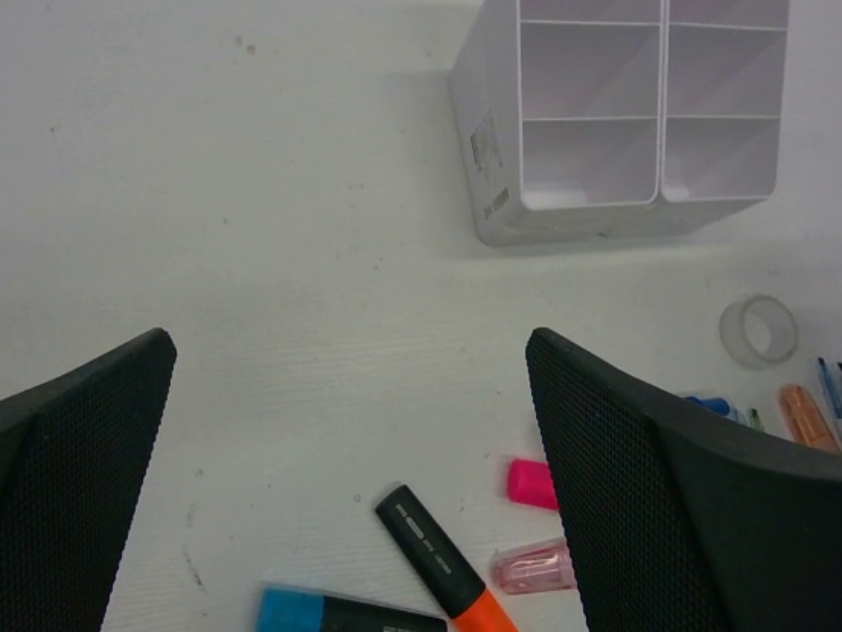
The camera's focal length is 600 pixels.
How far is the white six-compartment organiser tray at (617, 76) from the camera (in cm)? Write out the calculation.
True size ~ 21.8 cm
Edge pixels: (449, 82), (781, 99)
Apparent size = sqrt((781 - 449)**2 + (99 - 82)**2) = 332 px
Depth = focal length * true size / apparent size = 600 * 21.8 / 332 = 39.4 cm
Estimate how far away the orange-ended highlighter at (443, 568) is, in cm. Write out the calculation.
True size ~ 2.6 cm
Edge pixels: (425, 583), (462, 555)
Apparent size = sqrt((462 - 425)**2 + (583 - 555)**2) = 46 px
Depth = focal length * true size / apparent size = 600 * 2.6 / 46 = 33.9 cm
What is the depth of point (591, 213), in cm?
37.2
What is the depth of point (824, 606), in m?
0.059
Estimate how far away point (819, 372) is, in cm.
44.1
